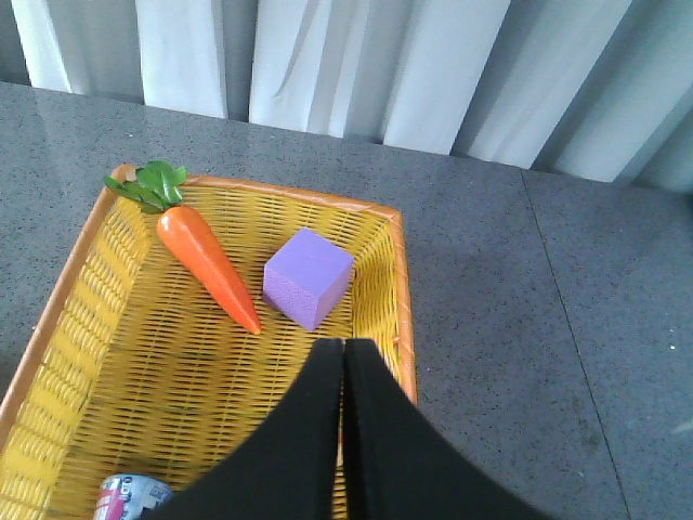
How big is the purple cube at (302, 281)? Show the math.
Actual size ≈ 8.0 cm
Opposite edges: (282, 313), (329, 242)
Size in the image = √((329 - 282)² + (313 - 242)²) = 85 px
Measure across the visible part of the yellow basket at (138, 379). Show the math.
Actual size ≈ 29.6 cm
Opposite edges: (23, 357), (411, 326)
Size in the image = √((411 - 23)² + (357 - 326)²) = 389 px
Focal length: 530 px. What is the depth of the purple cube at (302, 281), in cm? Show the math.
Depth = focal length × actual size / size in the image = 530 × 8.0 / 85 = 49.9 cm
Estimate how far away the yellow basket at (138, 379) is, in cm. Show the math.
Depth = focal length × actual size / size in the image = 530 × 29.6 / 389 = 40.3 cm
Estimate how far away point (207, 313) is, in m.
0.500
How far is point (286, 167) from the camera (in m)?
0.661
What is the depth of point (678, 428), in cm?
53.7
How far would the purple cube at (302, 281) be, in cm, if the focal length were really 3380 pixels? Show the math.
Depth = focal length × actual size / size in the image = 3380 × 8.0 / 85 = 318.1 cm
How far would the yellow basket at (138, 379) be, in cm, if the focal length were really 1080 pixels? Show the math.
Depth = focal length × actual size / size in the image = 1080 × 29.6 / 389 = 82.2 cm
